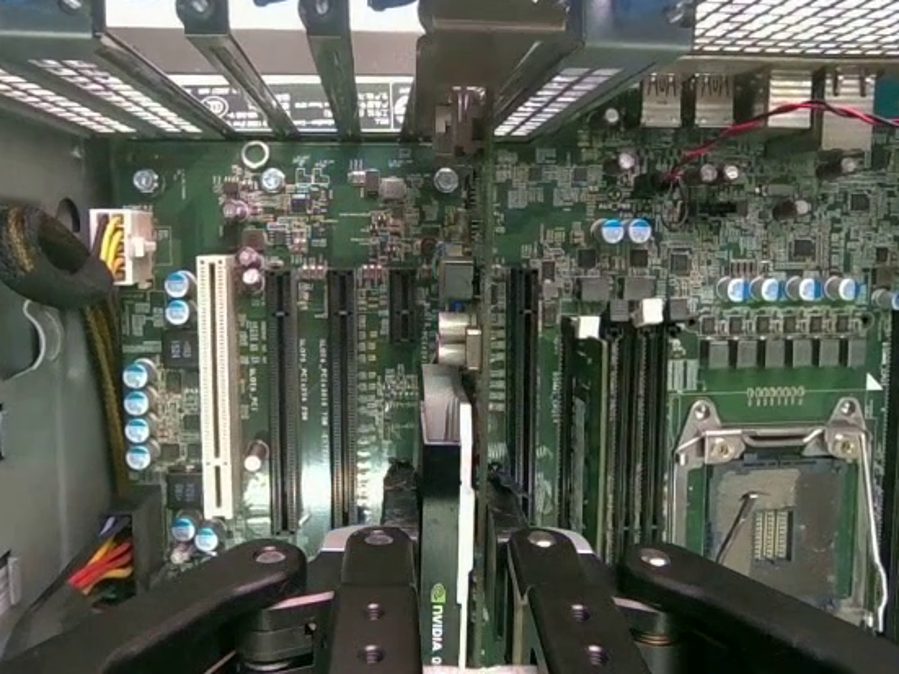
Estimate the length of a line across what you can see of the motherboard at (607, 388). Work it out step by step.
True span ≈ 27.2 cm
Edges: (126, 409), (889, 377)
Apparent span = √((889 - 126)² + (409 - 377)²) = 764 px
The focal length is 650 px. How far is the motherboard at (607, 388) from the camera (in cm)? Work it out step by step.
Depth = focal length · true span / apparent span = 650 · 27.2 / 764 = 23.1 cm
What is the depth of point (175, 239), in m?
0.215
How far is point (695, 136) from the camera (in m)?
0.223
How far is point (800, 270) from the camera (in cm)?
23.0
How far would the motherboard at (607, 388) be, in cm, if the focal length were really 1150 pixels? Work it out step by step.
Depth = focal length · true span / apparent span = 1150 · 27.2 / 764 = 40.9 cm
